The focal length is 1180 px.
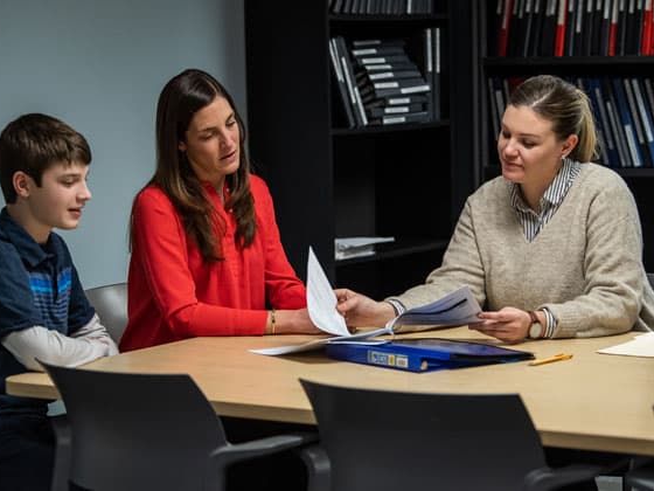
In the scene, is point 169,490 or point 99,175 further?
point 99,175

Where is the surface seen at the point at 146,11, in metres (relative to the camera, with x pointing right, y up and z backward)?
(-0.60, 0.77, -3.91)

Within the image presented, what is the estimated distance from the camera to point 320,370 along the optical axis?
237 cm

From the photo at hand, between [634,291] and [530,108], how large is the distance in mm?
511

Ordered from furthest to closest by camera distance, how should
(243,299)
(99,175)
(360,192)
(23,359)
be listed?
(360,192) → (99,175) → (243,299) → (23,359)

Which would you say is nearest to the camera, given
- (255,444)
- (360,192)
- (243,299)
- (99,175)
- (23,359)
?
(255,444)

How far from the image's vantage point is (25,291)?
8.07 ft

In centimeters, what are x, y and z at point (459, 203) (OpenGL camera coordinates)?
(51, 16, -458)

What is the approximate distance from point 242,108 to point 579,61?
127 centimetres

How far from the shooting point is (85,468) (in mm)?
2202

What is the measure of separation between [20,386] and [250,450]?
1.94ft

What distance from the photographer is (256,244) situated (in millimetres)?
2993

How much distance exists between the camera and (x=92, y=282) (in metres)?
3.73

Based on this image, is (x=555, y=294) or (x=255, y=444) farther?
(x=555, y=294)

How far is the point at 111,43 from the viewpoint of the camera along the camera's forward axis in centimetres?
377

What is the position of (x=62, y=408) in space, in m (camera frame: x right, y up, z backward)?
(-0.80, -0.49, -3.59)

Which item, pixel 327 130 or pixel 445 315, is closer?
pixel 445 315

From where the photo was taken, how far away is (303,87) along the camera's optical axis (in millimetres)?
3995

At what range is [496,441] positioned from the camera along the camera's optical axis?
1.79 m

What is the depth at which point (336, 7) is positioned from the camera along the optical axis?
13.5 feet

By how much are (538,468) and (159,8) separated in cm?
259

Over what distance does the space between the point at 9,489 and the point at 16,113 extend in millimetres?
1394

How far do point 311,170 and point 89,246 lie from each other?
0.80 metres
